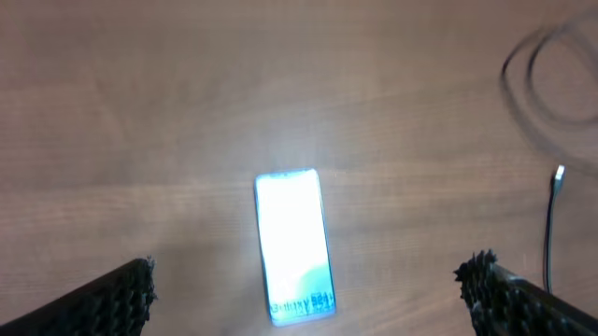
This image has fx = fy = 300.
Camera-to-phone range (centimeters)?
34.9
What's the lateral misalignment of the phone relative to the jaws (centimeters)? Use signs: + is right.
-0.5
